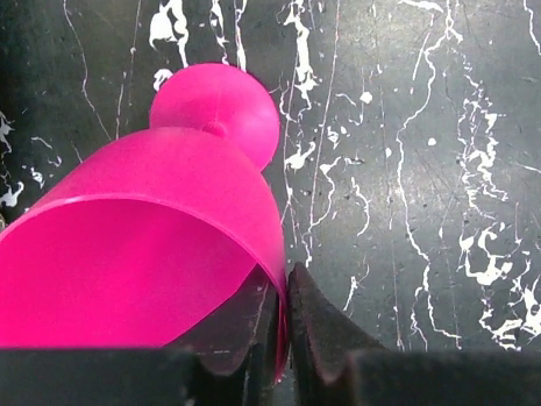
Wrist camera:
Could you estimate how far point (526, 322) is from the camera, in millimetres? 312 millimetres, roughly.
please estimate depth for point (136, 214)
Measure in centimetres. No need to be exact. Looks like 18 centimetres.
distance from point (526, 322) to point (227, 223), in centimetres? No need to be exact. Somewhere around 29 centimetres.
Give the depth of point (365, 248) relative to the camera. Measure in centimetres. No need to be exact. That's 30 centimetres.
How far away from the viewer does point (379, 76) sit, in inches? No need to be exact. That's 10 inches.
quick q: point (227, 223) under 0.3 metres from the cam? Yes.
